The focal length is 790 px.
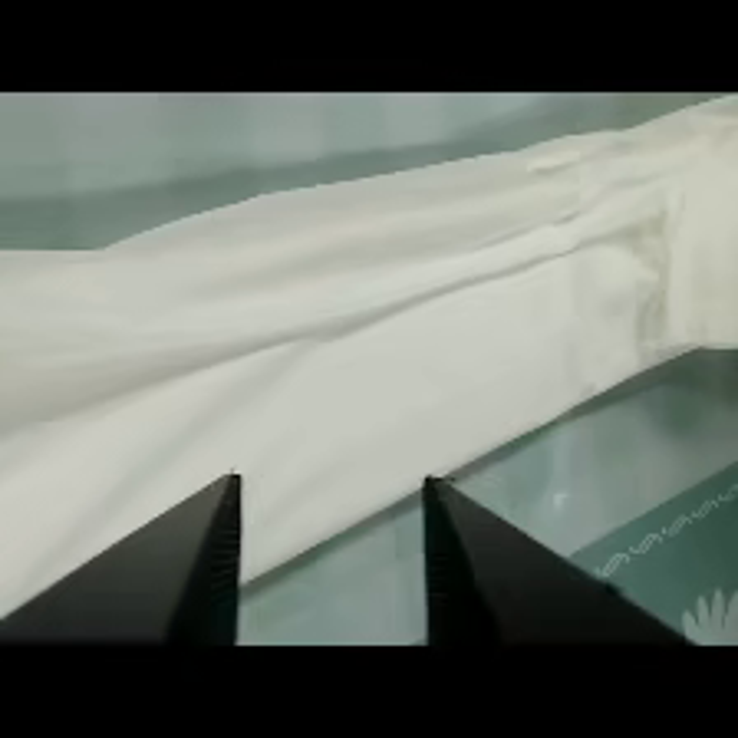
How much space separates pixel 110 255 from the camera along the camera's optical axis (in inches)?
11.90

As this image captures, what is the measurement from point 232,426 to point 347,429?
0.058 meters

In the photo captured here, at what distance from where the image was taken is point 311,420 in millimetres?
349

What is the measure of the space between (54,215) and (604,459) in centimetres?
33.0

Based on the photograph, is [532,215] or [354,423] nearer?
[354,423]

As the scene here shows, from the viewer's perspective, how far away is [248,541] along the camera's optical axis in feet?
1.072

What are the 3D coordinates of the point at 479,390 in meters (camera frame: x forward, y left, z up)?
(0.409, -0.070, -0.004)

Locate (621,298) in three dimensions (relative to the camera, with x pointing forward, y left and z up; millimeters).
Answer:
(482, -169, 51)

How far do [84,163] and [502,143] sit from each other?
232 mm

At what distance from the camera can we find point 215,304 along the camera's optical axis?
32.6 centimetres

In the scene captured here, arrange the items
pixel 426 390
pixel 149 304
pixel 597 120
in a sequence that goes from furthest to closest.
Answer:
pixel 597 120 > pixel 426 390 > pixel 149 304

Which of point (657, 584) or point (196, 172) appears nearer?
point (196, 172)

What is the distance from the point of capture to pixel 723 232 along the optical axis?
55.3 centimetres

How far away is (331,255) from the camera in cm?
36.1

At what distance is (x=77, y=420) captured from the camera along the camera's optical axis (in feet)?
0.954

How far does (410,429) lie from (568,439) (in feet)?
0.381

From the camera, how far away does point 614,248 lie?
1.581 feet

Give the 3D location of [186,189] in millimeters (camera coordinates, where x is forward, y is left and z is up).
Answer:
(322, 64, 78)

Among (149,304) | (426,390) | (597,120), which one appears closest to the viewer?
(149,304)

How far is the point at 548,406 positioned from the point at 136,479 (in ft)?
0.778

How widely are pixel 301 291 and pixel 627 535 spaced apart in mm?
260

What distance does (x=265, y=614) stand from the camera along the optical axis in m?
0.329

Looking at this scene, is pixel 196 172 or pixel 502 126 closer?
pixel 196 172
